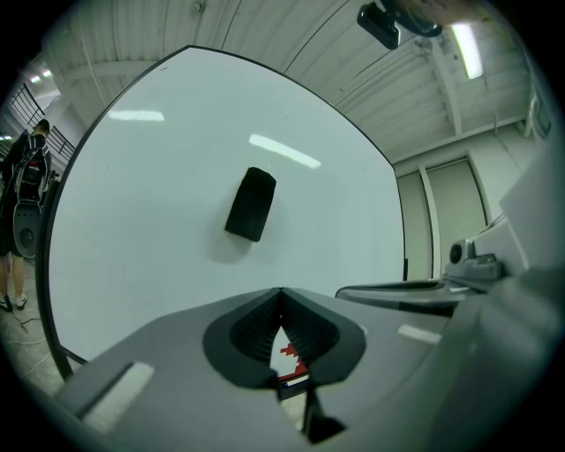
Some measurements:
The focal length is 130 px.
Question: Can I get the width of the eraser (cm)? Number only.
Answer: 5.6

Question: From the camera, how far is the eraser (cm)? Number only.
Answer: 19.8

